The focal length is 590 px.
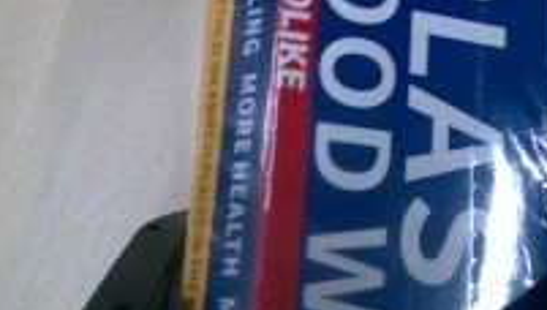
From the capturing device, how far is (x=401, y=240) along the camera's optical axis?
76 millimetres

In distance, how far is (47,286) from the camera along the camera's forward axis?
0.394 ft

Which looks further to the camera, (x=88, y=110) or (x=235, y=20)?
(x=88, y=110)

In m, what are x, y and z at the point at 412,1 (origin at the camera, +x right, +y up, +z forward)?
(0.020, 0.021, 0.085)

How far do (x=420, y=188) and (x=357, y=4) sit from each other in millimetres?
27

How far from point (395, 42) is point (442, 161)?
18mm

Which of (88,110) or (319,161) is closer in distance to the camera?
(319,161)

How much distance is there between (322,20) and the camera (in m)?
0.08

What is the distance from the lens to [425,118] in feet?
0.27

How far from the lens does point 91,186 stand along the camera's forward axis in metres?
0.13

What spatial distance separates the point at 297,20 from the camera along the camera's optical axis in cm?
8.2

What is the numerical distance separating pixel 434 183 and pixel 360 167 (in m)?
0.01

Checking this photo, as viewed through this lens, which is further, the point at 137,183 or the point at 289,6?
the point at 137,183

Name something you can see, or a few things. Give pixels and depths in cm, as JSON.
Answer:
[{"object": "box", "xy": [393, 161], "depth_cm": 7.9}]

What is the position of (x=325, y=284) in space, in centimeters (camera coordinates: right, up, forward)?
(0.7, -1.6, 7.4)

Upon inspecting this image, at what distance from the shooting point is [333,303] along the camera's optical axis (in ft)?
0.24

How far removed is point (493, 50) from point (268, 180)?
0.04 metres

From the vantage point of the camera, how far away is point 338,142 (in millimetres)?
78
